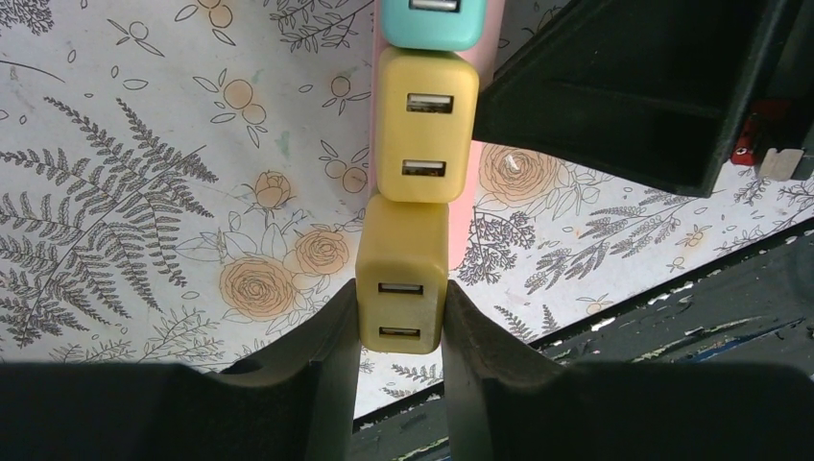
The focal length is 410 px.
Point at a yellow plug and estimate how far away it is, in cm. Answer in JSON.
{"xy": [402, 273], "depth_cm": 11.1}
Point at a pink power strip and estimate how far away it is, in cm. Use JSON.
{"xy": [487, 50], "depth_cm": 14.5}
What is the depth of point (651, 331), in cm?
25.0
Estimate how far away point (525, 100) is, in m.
0.13
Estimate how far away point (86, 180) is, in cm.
18.5
